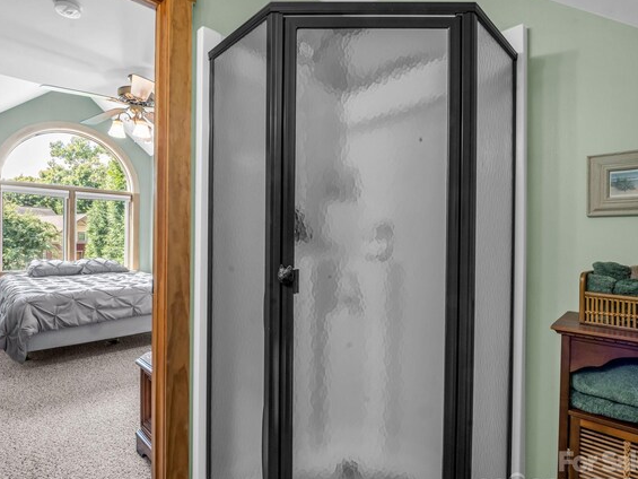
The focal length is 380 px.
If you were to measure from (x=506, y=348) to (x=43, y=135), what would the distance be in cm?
644

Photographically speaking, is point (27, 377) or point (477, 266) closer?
point (477, 266)

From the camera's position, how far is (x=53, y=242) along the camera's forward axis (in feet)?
18.5

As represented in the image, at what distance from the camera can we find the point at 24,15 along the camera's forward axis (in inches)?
89.3

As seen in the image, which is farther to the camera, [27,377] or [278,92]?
[27,377]

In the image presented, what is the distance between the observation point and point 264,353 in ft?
3.85

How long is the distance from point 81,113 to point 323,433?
20.4 feet

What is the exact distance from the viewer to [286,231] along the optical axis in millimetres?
1131

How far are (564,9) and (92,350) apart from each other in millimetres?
4503

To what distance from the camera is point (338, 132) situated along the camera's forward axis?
1.15 metres

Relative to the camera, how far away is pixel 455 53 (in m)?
1.09

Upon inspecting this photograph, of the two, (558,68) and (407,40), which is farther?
(558,68)

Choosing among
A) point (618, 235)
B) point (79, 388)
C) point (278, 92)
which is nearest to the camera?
point (278, 92)

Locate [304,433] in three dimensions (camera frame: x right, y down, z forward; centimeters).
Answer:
(-5, 59, 115)

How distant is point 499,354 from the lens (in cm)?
137

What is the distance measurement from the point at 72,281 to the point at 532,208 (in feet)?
15.9

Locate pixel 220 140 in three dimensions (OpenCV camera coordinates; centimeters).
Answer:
(-37, -37, 144)

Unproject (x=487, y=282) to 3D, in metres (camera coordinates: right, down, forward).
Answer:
(0.55, 0.14, 1.25)

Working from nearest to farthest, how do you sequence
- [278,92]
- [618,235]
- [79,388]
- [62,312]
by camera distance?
[278,92] < [618,235] < [79,388] < [62,312]

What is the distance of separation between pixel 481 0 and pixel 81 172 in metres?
6.00

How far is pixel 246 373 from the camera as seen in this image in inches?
51.0

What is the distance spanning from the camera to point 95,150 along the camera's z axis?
5909mm

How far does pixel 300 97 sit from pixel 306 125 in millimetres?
83
